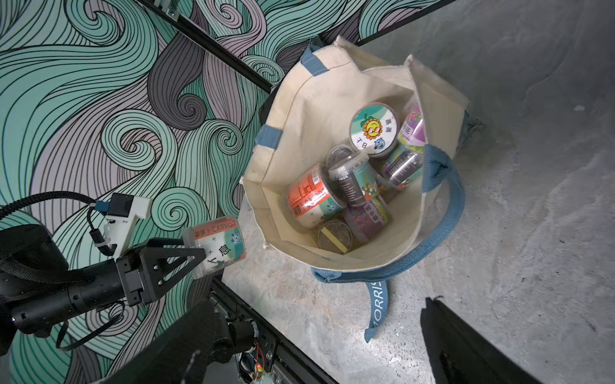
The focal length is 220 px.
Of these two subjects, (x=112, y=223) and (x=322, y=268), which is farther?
(x=112, y=223)

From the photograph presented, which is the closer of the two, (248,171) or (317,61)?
(317,61)

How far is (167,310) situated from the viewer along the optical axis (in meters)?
0.730

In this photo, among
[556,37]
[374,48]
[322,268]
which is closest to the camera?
[322,268]

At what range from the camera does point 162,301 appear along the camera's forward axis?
2.354 ft

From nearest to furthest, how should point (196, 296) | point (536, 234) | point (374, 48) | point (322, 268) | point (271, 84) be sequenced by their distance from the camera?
point (322, 268) → point (536, 234) → point (374, 48) → point (196, 296) → point (271, 84)

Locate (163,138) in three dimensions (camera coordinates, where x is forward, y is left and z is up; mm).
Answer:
(692, 480, 156)

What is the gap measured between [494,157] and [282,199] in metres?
0.326

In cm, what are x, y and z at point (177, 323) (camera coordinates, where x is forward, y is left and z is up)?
(7.8, 4.9, -4.5)

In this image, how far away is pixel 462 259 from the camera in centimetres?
31.0

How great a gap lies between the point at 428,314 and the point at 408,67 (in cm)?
18.7

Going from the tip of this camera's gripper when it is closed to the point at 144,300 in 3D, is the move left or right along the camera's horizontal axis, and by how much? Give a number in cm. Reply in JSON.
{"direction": "left", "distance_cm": 22.2}

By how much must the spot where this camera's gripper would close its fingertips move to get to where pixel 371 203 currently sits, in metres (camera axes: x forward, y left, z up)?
(0.247, -0.092, 0.030)

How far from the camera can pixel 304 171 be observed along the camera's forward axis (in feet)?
1.318

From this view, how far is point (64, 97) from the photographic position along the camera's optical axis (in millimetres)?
551

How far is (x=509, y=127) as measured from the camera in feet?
1.029

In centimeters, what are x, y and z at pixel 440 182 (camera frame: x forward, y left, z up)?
(17.5, -10.3, 0.6)

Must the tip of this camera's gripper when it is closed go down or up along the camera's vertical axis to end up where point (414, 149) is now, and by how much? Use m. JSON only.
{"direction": "up", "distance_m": 0.104}

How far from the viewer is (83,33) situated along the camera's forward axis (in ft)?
1.853

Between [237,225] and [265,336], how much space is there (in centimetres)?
31.1

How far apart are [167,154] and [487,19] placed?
86.1 cm

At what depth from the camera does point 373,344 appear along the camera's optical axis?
36.3cm

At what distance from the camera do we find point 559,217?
25.8cm

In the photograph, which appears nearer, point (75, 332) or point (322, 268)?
point (322, 268)

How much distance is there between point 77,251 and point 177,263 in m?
0.499

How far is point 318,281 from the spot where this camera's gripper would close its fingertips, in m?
0.403

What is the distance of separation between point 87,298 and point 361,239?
38.0 cm
